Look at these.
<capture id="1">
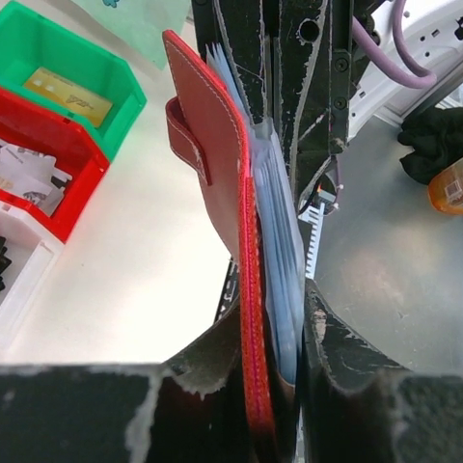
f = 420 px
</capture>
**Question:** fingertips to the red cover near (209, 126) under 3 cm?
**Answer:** no

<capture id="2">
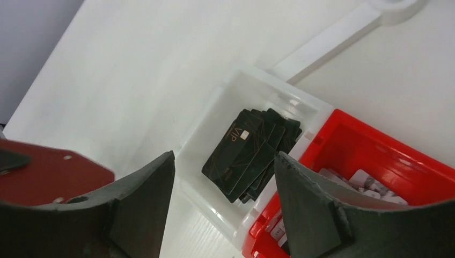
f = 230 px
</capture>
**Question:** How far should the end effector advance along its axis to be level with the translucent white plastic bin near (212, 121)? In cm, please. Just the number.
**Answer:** 10.4

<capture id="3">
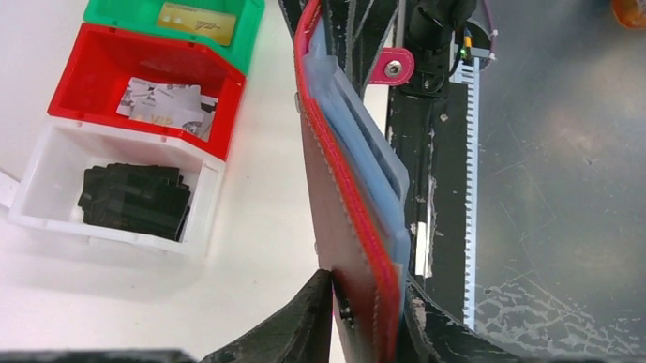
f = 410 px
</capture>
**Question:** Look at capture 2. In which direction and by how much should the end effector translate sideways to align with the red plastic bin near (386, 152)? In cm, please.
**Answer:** 14.5 right

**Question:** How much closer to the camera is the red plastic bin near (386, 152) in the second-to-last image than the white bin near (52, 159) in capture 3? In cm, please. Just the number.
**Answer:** 22.5

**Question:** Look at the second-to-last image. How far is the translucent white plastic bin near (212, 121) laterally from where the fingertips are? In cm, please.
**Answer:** 1.5 left

